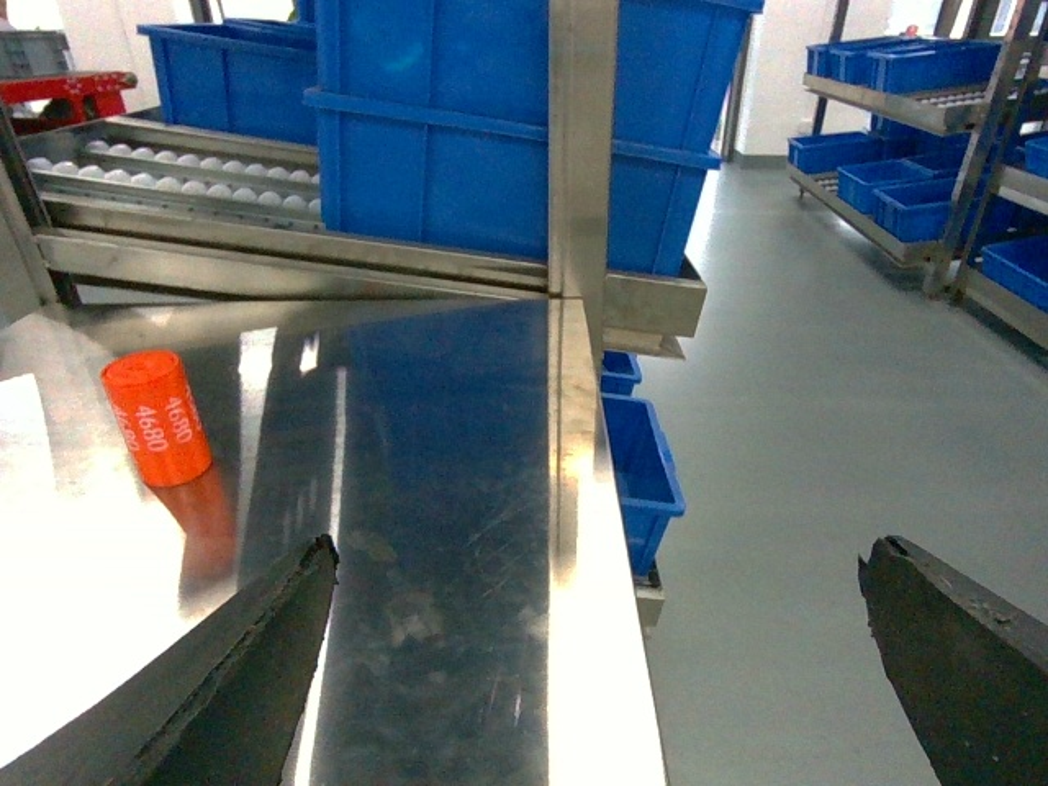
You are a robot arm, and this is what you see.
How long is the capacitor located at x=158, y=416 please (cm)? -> 9.4cm
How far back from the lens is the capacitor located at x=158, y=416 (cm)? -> 42.3cm
